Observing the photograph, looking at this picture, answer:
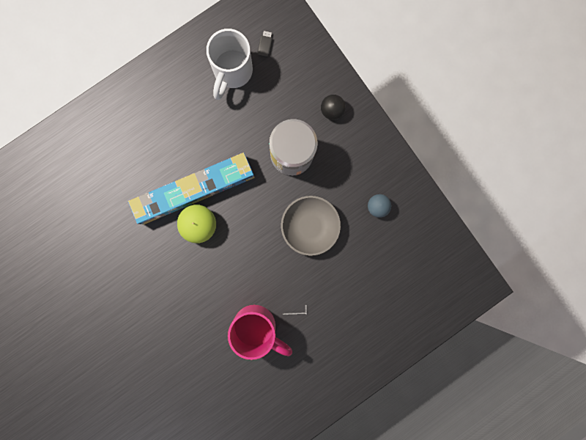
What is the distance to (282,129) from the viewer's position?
78.8 centimetres

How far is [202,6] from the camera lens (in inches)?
63.71

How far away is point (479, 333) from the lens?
1.224 m

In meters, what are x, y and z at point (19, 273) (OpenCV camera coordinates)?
(-0.465, 0.092, 0.876)

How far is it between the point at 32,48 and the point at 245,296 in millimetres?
1216

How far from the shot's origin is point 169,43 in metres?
0.900

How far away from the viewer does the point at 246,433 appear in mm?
875

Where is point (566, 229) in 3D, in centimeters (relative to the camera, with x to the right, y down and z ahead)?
(86.0, 3.1, 162.0)

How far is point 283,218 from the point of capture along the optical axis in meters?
0.862

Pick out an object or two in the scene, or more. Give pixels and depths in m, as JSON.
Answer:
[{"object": "ball", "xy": [379, 205], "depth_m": 0.858}, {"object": "box", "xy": [191, 189], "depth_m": 0.850}, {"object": "plug", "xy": [264, 45], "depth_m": 0.896}]

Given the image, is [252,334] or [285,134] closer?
[285,134]

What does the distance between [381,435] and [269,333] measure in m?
0.390

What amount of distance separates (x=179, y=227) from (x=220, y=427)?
0.347 m

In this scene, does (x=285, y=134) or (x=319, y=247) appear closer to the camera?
(x=285, y=134)

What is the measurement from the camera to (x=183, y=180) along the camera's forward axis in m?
0.850

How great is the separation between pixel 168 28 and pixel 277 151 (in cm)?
103.0

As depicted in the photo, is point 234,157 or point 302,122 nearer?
point 302,122

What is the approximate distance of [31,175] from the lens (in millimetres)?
883
